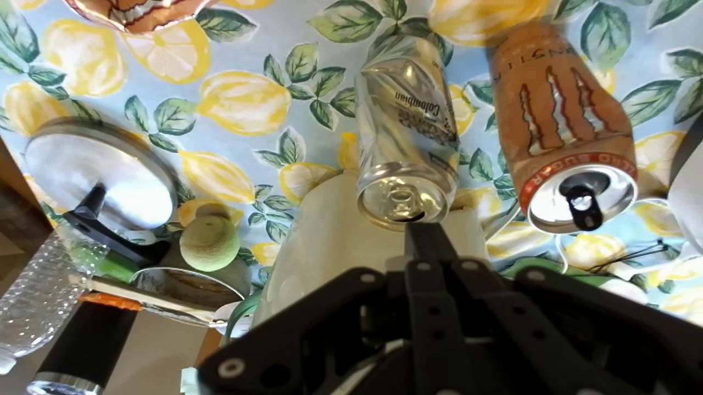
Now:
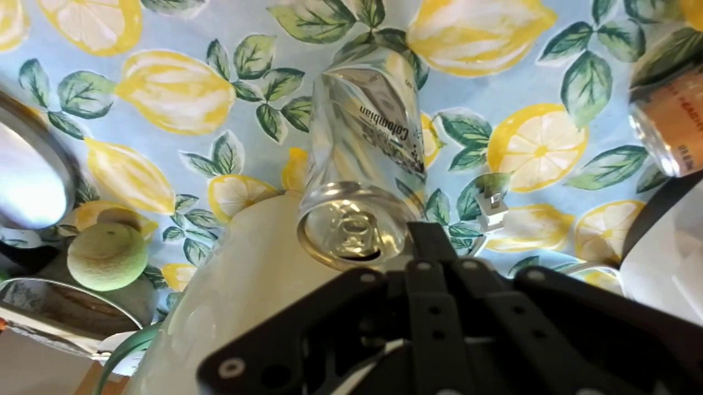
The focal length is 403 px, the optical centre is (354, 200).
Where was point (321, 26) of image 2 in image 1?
[353, 27]
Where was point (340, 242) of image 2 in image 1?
[391, 209]
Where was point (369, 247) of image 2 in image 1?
[415, 209]
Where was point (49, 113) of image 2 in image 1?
[150, 135]
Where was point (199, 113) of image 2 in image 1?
[264, 116]
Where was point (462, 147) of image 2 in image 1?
[494, 108]
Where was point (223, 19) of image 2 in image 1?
[273, 37]
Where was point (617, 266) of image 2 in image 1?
[665, 196]
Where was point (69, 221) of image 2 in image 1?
[174, 219]
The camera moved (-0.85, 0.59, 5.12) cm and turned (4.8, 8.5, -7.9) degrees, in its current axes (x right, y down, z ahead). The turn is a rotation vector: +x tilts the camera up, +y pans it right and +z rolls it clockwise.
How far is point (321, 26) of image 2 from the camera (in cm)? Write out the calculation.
Same point in image 1: (353, 27)
Lens distortion: small
Corrected for the turn = (353, 27) rotated by (-4.8, -8.5, 7.9) degrees = (315, 62)
Shift in y = 62 - 26 = 36 px
Pixels from centre = 62 - 200 = -138 px
Depth = (focal length * move down - pixels from centre * move ahead) / shift = (403 * 0.59 - (-138) * 5.12) / 36 = (237.77 - (-706.56)) / 36 = 944.33 / 36 = 26.2 cm
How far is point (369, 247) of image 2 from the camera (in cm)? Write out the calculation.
Same point in image 1: (415, 209)
Lens distortion: small
Corrected for the turn = (415, 209) rotated by (-4.8, -8.5, 7.9) degrees = (351, 247)
Shift in x = 351 - 369 = -18 px
Pixels from centre = 351 - 354 = -3 px
Depth = (focal length * move right - pixels from centre * move ahead) / shift = (403 * (-0.85) - (-3) * 5.12) / (-18) = (-342.55 - (-15.36)) / (-18) = -327.19 / (-18) = 18.2 cm
